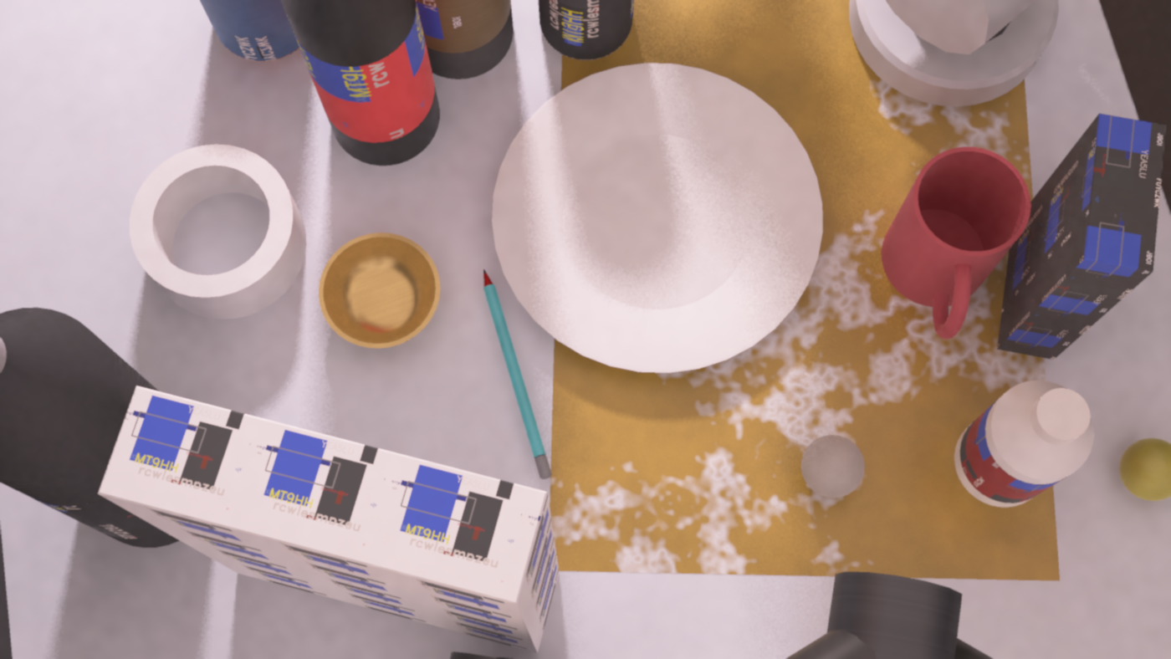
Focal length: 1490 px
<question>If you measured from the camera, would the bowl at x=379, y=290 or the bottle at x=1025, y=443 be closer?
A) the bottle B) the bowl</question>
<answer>A) the bottle</answer>
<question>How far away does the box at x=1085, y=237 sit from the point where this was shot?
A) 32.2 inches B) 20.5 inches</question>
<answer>A) 32.2 inches</answer>
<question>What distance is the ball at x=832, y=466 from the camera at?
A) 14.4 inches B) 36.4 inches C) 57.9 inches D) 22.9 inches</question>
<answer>B) 36.4 inches</answer>
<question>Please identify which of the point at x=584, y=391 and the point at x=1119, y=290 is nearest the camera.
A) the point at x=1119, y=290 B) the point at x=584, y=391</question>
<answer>A) the point at x=1119, y=290</answer>
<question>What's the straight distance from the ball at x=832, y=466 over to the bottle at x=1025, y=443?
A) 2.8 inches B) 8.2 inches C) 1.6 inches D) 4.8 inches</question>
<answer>D) 4.8 inches</answer>
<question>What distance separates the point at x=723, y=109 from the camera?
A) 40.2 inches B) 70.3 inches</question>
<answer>A) 40.2 inches</answer>
